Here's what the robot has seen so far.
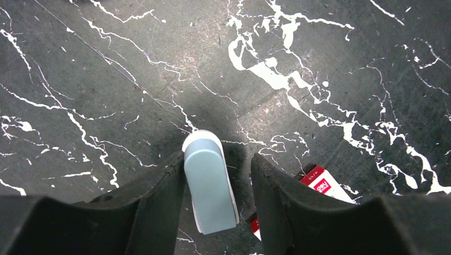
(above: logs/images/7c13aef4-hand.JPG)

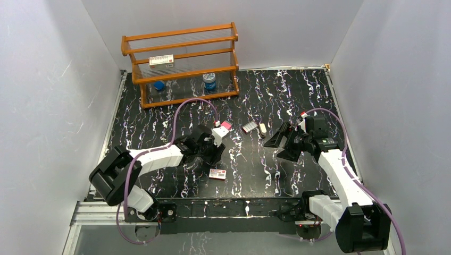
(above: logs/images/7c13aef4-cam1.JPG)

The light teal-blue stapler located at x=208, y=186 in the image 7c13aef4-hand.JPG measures 2.2 cm across.
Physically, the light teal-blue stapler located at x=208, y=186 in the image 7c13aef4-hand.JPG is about 6.5 cm in length.
